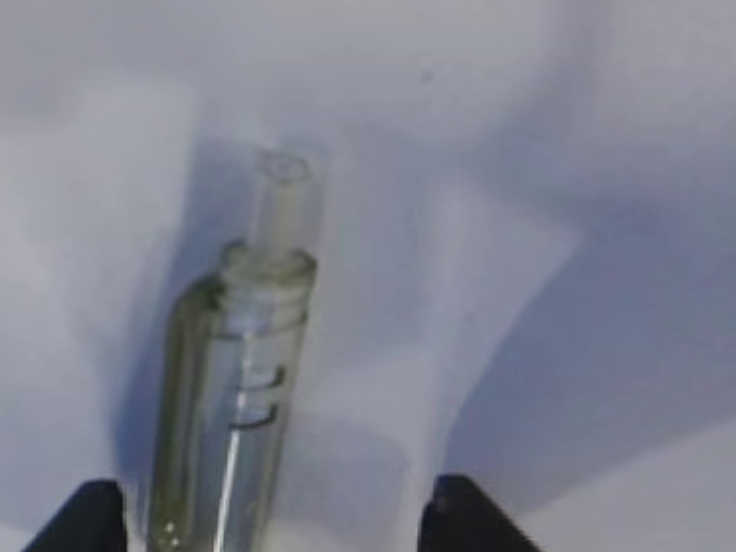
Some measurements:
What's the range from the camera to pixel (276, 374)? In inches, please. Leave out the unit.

4.3

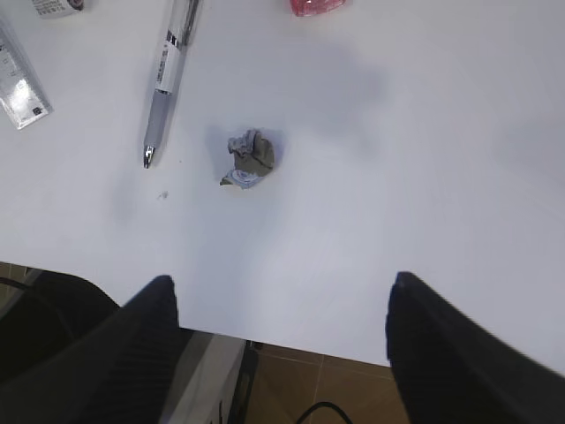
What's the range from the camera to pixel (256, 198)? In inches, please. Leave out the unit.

12.5

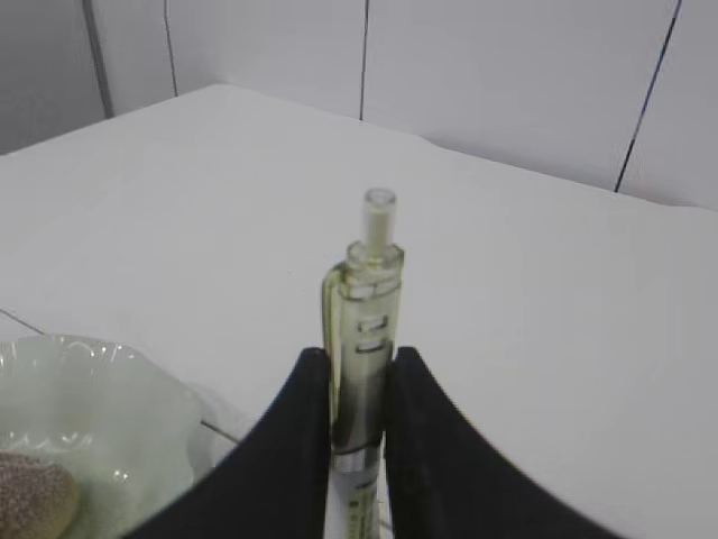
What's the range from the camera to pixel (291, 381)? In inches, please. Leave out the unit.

4.0

